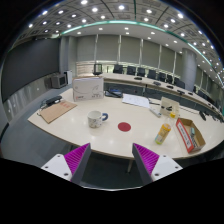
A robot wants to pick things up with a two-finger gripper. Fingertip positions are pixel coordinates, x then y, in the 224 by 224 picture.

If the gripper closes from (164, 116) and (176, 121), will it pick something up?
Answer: Yes

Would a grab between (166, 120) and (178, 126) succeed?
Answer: No

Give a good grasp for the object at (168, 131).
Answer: [[165, 116], [176, 122]]

